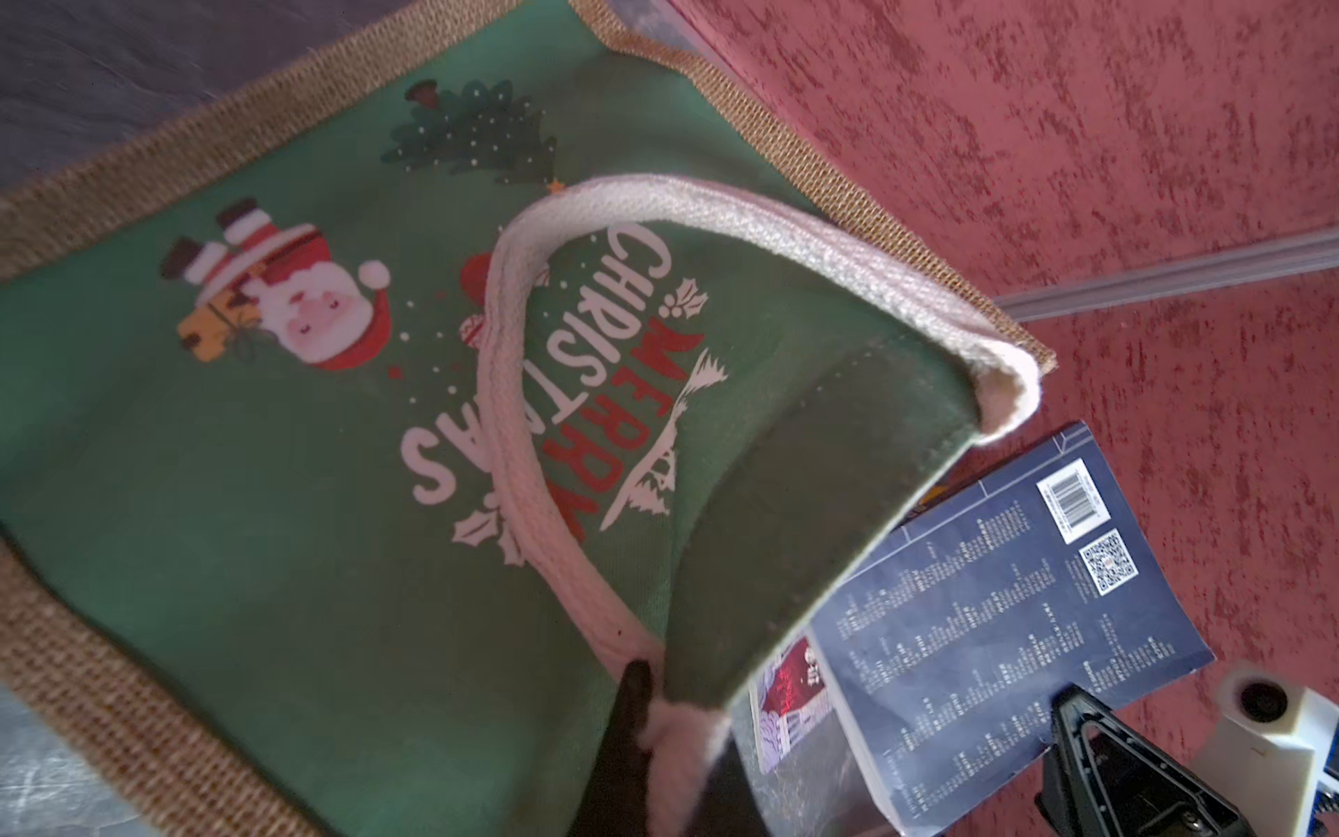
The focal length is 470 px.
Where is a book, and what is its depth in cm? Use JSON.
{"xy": [1011, 597], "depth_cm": 24.8}
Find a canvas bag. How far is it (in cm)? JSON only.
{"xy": [253, 501], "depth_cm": 12.6}
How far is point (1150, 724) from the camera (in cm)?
56.4
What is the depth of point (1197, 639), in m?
0.248
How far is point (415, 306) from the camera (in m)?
0.155
